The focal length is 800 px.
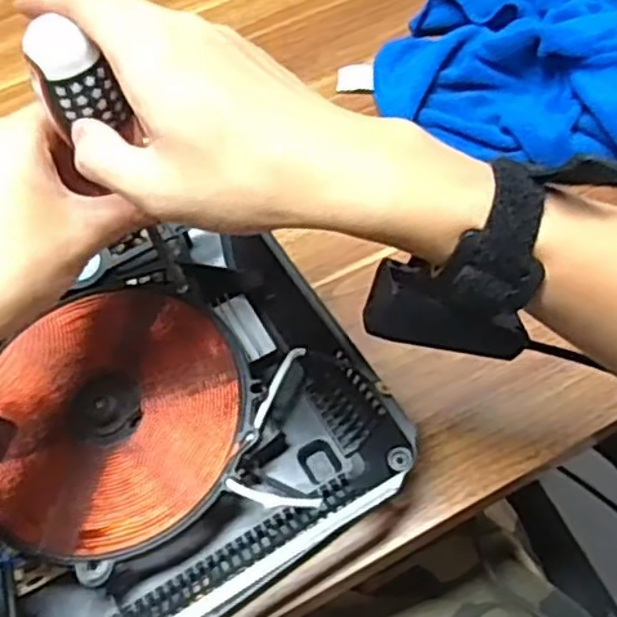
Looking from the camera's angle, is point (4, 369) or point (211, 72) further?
point (4, 369)

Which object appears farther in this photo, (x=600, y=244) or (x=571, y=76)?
(x=571, y=76)

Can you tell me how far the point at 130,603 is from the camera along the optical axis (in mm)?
427

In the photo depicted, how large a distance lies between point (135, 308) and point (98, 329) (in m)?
0.02

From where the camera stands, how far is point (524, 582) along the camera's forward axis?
0.60 meters

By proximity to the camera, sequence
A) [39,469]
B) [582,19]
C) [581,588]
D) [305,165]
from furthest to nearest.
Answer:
[581,588]
[582,19]
[39,469]
[305,165]

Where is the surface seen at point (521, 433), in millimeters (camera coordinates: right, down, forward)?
(127, 74, 478)

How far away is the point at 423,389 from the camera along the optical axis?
1.639ft

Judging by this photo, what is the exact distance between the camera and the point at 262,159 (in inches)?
11.75

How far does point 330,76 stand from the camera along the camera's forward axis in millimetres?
647

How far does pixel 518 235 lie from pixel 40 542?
0.932 ft

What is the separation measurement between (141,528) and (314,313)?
0.495ft

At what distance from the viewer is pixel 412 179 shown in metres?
0.30

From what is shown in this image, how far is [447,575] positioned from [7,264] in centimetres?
41.0

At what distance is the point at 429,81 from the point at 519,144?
0.09m

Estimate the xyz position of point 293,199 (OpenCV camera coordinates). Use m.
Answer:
(-0.006, -0.041, 0.301)

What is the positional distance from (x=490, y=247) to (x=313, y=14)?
1.521 feet

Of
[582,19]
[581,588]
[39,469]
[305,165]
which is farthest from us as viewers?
[581,588]

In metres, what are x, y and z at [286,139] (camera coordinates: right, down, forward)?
(-0.008, -0.063, 0.299)

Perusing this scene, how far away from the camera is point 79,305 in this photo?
0.48 m

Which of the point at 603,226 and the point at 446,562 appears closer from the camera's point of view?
the point at 603,226

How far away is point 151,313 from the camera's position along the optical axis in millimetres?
478

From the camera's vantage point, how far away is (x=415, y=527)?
464mm
